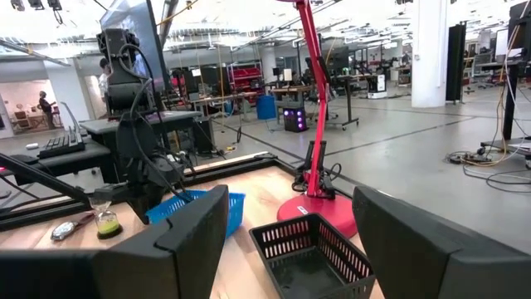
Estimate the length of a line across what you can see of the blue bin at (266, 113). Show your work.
True span ≈ 48.9 cm
Opposite edges: (266, 95), (266, 119)
Span in pixels = 119 - 95 = 24 px
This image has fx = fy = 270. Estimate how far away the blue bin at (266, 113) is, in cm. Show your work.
Depth = focal length × true span / span in pixels = 270 × 48.9 / 24 = 550.1 cm
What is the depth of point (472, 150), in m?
3.27
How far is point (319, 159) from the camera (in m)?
0.50
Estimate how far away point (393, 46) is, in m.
5.57
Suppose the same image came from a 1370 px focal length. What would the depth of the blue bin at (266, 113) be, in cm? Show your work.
Depth = focal length × true span / span in pixels = 1370 × 48.9 / 24 = 2791.4 cm
